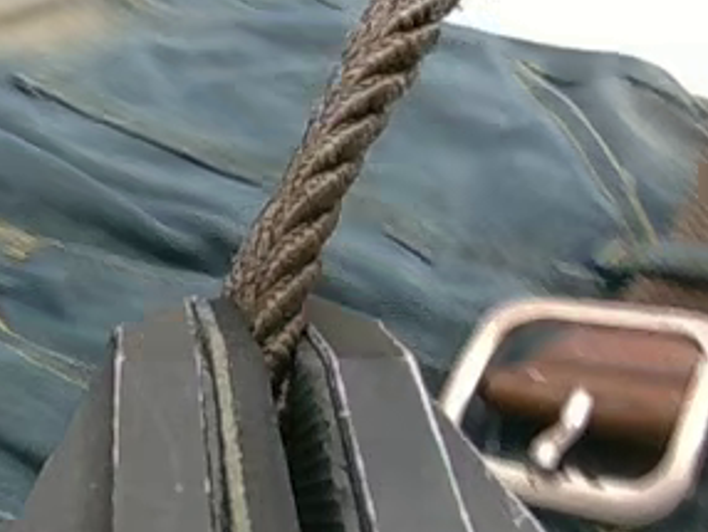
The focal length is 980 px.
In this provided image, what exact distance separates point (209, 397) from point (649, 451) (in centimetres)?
14.0

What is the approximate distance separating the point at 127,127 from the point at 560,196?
0.136 metres

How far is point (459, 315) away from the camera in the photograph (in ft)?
0.795

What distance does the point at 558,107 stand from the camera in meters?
0.358

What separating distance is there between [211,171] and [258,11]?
141mm

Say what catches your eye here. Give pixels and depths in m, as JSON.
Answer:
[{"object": "buckle", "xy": [597, 411], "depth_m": 0.195}, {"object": "braided belt", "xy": [379, 63], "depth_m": 0.093}]

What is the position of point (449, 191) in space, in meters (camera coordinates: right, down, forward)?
(0.027, -0.022, 0.302)

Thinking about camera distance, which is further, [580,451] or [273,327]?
[580,451]

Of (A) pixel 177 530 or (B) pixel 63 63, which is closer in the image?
(A) pixel 177 530

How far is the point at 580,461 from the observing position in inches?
7.63

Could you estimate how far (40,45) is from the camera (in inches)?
14.29

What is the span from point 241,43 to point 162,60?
3.7cm

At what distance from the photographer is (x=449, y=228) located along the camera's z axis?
28.3 centimetres

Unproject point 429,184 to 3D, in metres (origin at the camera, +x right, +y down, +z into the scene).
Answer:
(0.021, -0.024, 0.304)

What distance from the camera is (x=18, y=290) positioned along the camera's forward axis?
0.229m

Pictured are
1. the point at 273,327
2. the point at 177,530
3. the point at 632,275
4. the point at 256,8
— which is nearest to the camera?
the point at 177,530

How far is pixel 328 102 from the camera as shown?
0.098m

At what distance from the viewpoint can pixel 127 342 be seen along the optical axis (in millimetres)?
77
